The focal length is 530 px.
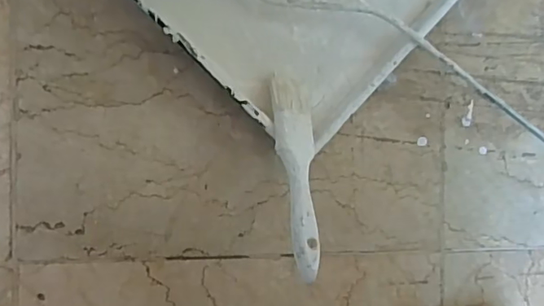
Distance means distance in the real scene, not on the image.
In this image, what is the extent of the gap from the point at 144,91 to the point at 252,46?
0.348ft

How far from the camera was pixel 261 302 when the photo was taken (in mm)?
497

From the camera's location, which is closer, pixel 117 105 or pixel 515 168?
pixel 117 105

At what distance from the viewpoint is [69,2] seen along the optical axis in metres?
0.47

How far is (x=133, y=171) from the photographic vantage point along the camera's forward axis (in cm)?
47.8

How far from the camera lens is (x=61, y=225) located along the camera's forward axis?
469 millimetres

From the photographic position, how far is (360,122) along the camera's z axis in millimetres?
510

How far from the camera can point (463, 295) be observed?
1.729 ft

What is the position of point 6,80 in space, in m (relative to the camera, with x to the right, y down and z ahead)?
(-0.233, -0.064, 0.461)

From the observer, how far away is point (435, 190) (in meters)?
0.52

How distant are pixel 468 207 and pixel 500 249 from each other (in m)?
0.06

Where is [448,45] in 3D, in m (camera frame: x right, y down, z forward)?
(0.175, -0.107, 0.523)

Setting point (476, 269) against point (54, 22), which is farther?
point (476, 269)

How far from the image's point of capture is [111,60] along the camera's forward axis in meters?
0.47

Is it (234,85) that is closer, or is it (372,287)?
(234,85)

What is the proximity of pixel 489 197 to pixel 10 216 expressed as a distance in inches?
17.94

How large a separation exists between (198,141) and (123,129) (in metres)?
0.07

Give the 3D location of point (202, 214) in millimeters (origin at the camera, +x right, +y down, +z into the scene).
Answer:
(-65, 57, 489)

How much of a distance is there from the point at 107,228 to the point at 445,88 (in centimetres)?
35.1

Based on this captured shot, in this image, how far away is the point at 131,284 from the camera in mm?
480

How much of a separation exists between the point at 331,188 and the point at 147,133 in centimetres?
17.9
